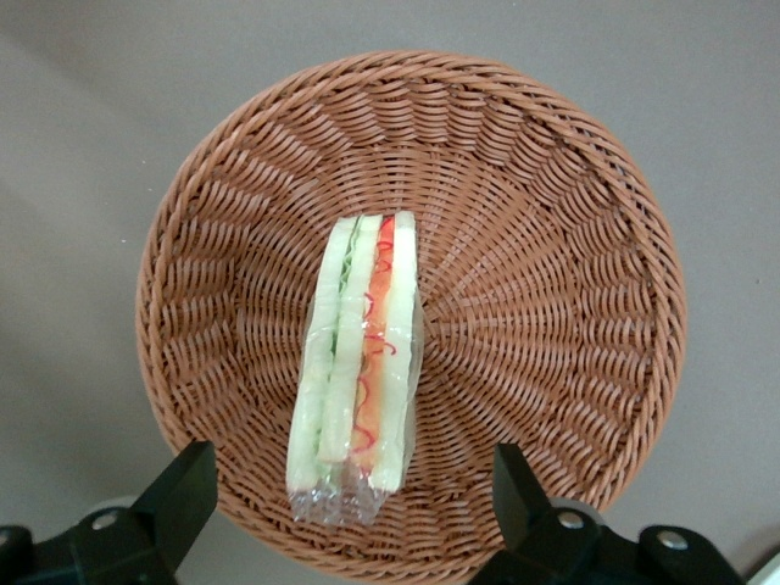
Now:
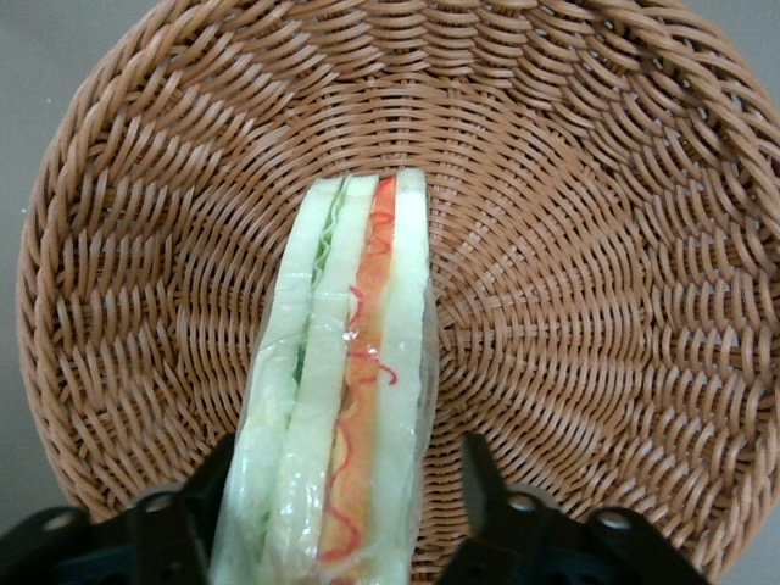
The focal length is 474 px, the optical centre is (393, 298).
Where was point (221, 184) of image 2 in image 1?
[269, 220]
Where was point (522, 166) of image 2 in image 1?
[483, 206]
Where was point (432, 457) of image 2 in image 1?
[424, 417]
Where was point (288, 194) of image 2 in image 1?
[318, 228]
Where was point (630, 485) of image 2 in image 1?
[568, 434]
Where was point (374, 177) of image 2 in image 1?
[379, 216]
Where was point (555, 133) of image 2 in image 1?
[507, 181]
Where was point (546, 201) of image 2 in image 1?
[501, 230]
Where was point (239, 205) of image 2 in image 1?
[283, 235]
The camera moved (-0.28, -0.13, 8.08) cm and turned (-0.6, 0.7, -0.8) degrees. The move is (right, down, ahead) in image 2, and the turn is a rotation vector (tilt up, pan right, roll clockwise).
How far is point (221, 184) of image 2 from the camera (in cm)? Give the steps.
Same point in image 1: (269, 220)
Lens distortion: small
Without the rotation = (269, 220) rotated by (0.6, -0.7, 0.8) degrees = (264, 213)
Disparity in x = 264 - 221 = 43 px
Pixels from centre = 264 - 393 = -129 px
Depth = (focal length * move right - pixels from centre * move ahead) / disparity = (474 * (-0.28) - (-129) * 8.08) / 43 = (-132.72 - (-1042.32)) / 43 = 909.6 / 43 = 21.2 cm
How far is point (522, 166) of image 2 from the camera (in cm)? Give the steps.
Same point in image 1: (483, 206)
Lens distortion: small
Without the rotation = (483, 206) rotated by (0.6, -0.7, 0.8) degrees = (479, 202)
Disparity in x = 479 - 522 = -43 px
Pixels from centre = 479 - 393 = 86 px
Depth = (focal length * move right - pixels from centre * move ahead) / disparity = (474 * (-0.28) - 86 * 8.08) / (-43) = (-132.72 - 694.88) / (-43) = -827.6 / (-43) = 19.2 cm
